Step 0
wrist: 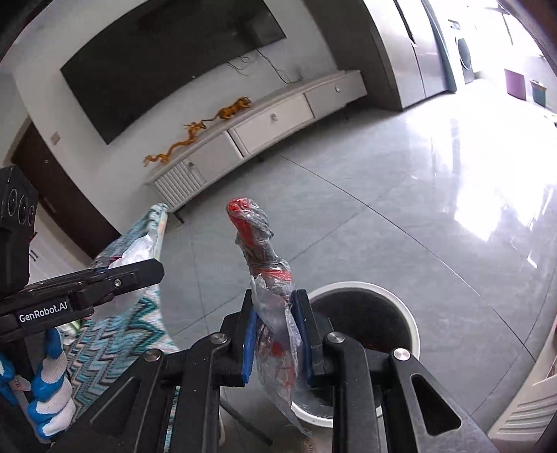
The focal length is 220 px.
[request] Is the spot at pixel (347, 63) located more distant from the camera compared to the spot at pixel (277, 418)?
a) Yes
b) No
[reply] a) Yes
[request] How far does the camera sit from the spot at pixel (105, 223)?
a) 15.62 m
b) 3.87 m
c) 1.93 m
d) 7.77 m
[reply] c) 1.93 m
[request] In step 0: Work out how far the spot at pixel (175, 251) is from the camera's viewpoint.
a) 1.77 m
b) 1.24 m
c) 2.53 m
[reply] b) 1.24 m
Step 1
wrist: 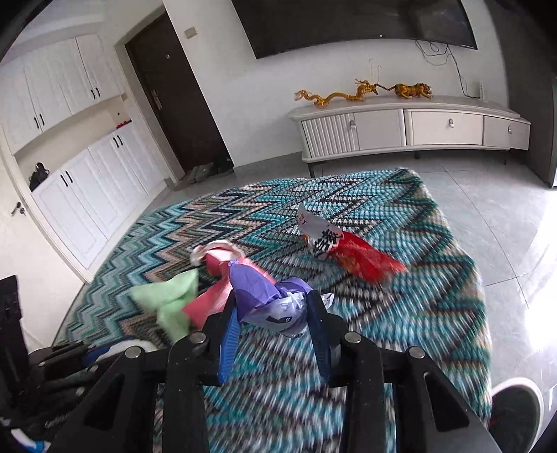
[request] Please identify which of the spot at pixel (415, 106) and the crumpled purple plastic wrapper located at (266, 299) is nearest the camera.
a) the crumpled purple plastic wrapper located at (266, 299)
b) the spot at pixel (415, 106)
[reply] a) the crumpled purple plastic wrapper located at (266, 299)
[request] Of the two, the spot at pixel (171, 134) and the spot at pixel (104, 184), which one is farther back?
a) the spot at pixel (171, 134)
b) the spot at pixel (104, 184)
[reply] a) the spot at pixel (171, 134)
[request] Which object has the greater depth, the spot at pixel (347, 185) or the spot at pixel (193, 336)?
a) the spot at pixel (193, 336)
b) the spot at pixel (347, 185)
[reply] b) the spot at pixel (347, 185)
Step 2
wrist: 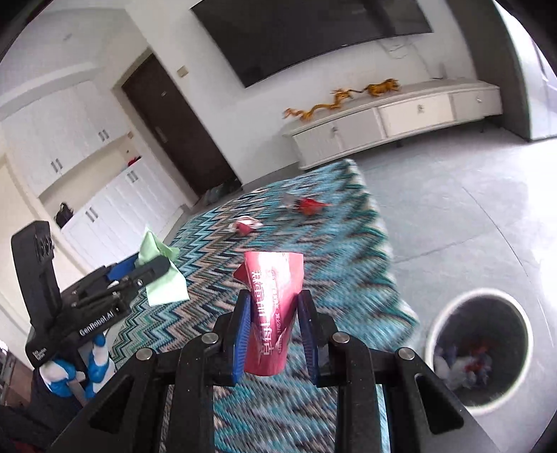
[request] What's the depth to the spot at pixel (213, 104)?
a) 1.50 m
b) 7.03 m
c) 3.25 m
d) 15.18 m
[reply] a) 1.50 m
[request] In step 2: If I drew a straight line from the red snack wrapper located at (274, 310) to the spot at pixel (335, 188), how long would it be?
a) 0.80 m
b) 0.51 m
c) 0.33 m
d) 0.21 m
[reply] c) 0.33 m
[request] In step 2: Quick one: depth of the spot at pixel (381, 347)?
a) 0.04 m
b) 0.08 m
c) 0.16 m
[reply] c) 0.16 m
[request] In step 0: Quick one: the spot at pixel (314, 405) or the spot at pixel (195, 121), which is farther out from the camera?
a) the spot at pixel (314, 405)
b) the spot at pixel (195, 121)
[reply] b) the spot at pixel (195, 121)
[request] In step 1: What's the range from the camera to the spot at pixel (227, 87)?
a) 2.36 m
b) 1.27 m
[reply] b) 1.27 m
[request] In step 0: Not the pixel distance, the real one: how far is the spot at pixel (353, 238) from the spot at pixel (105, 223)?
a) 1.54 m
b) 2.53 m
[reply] b) 2.53 m
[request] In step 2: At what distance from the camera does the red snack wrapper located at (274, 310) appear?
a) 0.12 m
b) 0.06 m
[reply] a) 0.12 m
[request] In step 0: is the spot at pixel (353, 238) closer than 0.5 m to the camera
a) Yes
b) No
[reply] b) No
